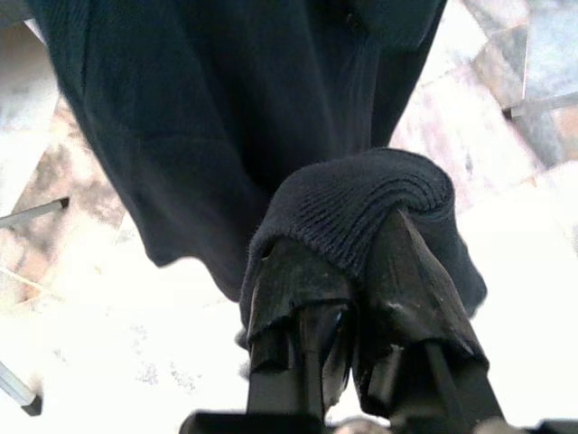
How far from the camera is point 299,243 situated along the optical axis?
0.07 metres

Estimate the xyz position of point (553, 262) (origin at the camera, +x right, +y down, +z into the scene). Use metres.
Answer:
(0.486, 0.089, 0.682)

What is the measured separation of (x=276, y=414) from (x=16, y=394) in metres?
0.85

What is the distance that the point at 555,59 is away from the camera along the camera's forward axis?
0.85 m

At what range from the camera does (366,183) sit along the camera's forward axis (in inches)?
2.86

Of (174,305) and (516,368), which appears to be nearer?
(516,368)

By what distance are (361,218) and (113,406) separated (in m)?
0.81

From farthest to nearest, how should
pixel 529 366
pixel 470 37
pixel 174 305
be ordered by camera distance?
pixel 470 37 > pixel 174 305 > pixel 529 366

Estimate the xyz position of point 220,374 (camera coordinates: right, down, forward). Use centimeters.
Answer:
(-12.6, 29.8, 68.9)

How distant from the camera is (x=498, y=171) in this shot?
0.76 metres

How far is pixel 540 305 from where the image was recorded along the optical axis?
0.66 metres

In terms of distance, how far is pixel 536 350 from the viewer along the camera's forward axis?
631 mm

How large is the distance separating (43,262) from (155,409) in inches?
16.77

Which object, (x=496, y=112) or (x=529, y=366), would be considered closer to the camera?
(x=529, y=366)

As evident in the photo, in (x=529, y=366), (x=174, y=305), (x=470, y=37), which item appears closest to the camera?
(x=529, y=366)

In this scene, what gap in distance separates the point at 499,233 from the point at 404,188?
74.7cm

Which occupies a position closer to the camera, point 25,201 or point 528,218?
point 528,218

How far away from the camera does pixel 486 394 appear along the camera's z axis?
0.07 meters

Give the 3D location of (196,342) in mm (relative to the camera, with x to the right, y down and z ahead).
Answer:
(-178, 247, 719)

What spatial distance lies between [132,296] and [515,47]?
3.397ft

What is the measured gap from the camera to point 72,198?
35.23 inches

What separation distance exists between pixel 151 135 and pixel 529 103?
0.85 metres

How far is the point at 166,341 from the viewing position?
2.391 ft
